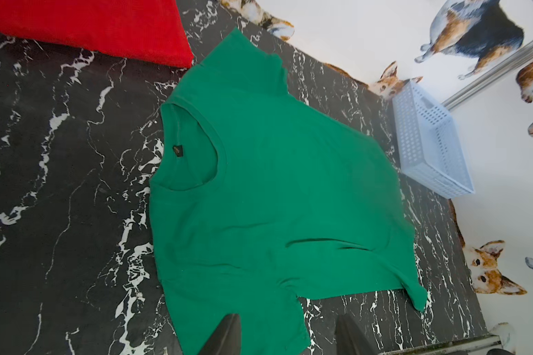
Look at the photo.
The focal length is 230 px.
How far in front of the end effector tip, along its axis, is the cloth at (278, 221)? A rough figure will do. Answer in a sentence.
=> The cloth at (278, 221) is 12in ahead.
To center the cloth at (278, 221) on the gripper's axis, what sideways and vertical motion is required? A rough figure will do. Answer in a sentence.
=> The alignment correction needed for the cloth at (278, 221) in the end effector's frame is 1in to the left and 6in down.
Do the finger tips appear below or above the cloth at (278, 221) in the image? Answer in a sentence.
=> In the image, the finger tips are below the cloth at (278, 221).
